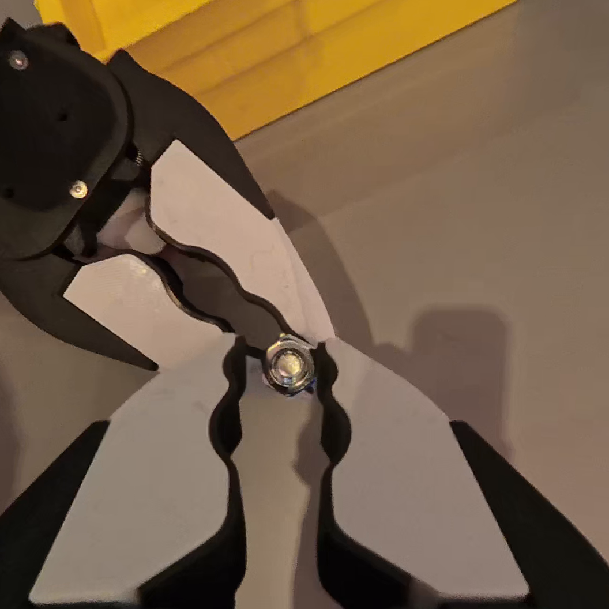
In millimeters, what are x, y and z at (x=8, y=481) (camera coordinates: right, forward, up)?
(-196, 286, -119)

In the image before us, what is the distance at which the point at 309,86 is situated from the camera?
0.313m

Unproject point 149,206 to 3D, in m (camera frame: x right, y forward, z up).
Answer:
(-0.052, 0.158, 0.030)

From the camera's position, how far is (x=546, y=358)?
24.8 centimetres

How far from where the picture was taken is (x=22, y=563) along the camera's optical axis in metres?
0.061

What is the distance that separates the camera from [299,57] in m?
0.288

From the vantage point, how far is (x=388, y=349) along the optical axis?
0.873 ft

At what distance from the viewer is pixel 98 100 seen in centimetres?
15.5

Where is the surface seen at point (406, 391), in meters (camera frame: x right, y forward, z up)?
(0.023, 0.103, -0.021)

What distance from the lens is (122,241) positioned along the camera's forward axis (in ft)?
0.606

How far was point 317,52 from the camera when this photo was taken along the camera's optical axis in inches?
11.47

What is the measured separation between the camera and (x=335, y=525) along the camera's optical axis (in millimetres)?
69

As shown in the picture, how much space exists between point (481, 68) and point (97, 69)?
24.2cm

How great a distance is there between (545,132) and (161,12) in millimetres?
289
